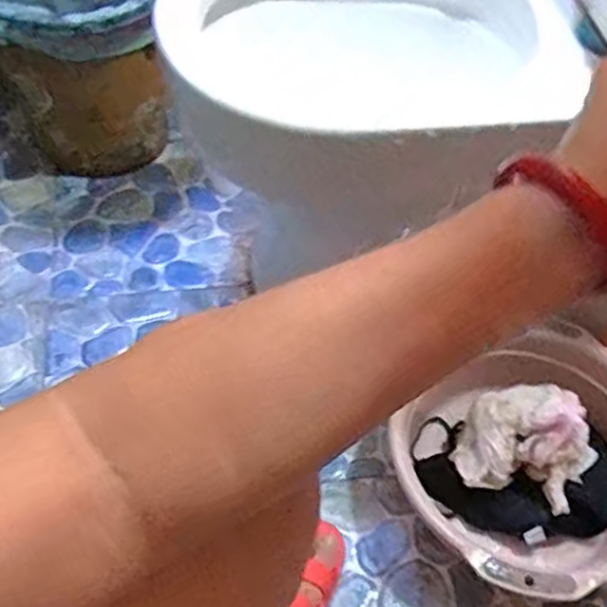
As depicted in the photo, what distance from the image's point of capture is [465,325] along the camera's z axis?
0.998ft

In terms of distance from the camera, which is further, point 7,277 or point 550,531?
point 7,277

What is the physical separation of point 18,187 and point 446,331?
3.010 feet

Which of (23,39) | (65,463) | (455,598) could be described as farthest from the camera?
(23,39)

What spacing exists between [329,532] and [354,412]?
0.500 meters

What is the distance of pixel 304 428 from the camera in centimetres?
29.5

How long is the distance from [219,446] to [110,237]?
78.1 centimetres

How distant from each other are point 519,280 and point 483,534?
1.849 feet

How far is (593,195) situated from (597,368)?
0.510 meters

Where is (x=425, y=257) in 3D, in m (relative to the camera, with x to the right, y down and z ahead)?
(0.050, -0.018, 0.304)

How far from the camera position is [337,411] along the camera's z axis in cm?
29.8

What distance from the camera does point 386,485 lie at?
0.834m

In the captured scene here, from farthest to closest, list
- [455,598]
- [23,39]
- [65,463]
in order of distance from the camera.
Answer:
[23,39] → [455,598] → [65,463]

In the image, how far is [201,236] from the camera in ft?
3.421

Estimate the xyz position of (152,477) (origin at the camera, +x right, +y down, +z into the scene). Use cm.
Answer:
(-5.7, 6.6, 27.8)

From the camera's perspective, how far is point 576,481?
76.8cm

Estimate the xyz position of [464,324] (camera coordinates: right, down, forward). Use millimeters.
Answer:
(66, 9, 304)

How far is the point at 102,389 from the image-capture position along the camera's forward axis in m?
0.281

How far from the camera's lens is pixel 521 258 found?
30.4cm

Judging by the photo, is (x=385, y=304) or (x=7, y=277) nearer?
(x=385, y=304)

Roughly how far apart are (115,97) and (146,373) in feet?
2.654

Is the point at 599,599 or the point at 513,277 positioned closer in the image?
the point at 513,277

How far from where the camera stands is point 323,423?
297 millimetres
